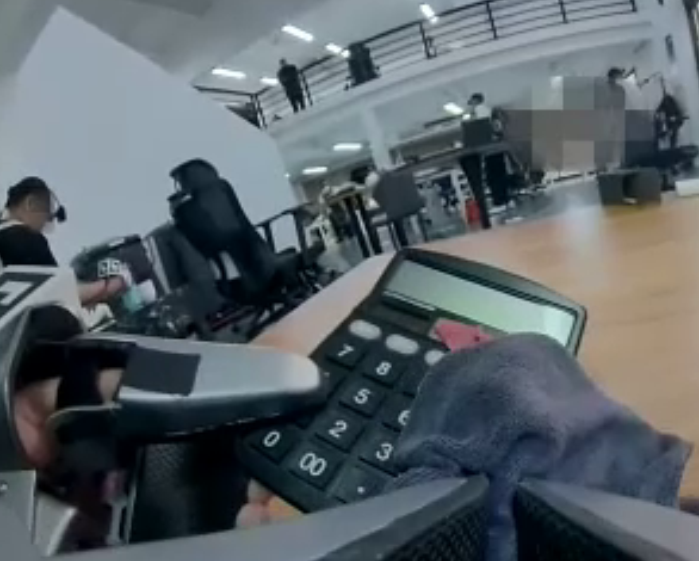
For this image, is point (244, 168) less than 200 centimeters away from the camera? No.
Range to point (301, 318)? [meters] 0.722 meters, roughly.
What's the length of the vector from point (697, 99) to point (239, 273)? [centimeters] Roughly 581.1 centimeters in a straight line.
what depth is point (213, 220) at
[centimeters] Roughly 209.3 centimeters from the viewpoint.
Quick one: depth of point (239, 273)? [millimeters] Roughly 2191 millimeters.
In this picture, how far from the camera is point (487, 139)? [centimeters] It's 164.0 centimeters away.
